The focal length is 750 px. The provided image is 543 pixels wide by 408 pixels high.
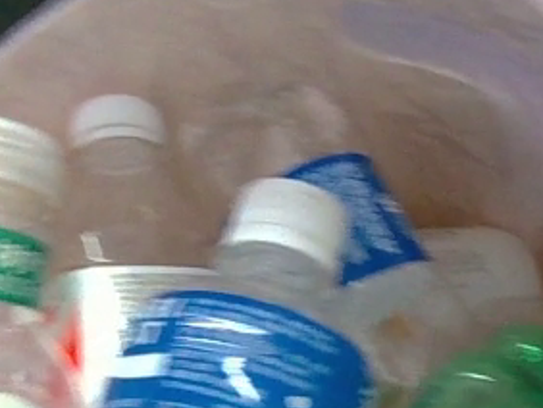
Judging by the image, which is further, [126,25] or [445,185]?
[445,185]

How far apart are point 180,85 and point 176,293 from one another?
0.122m

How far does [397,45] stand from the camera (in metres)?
0.238

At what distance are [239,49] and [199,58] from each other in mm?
16

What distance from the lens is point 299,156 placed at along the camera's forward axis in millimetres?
236

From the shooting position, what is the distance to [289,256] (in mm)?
190

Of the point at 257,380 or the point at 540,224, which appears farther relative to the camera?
the point at 540,224

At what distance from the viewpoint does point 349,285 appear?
0.216 m

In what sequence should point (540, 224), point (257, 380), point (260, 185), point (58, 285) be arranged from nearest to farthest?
point (257, 380) → point (260, 185) → point (58, 285) → point (540, 224)

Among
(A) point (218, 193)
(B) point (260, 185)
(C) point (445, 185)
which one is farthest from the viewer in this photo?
(C) point (445, 185)

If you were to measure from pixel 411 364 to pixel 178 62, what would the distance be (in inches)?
5.18

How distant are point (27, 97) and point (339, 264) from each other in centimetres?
12.4

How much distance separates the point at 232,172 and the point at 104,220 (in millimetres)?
46

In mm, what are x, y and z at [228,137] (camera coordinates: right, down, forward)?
(-14, -22, 254)

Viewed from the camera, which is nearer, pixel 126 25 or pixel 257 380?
pixel 257 380

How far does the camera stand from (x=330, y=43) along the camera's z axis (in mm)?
249

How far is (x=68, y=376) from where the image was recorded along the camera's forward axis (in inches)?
8.02

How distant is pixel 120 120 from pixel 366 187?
3.56 inches

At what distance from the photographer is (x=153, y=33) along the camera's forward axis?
10.07 inches

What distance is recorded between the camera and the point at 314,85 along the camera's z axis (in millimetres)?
268

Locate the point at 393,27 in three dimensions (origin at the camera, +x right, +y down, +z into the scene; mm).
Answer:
(37, -53, 231)

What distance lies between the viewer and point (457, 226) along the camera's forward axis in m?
0.335

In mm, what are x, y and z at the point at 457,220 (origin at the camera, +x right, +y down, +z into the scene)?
(82, 8, 332)
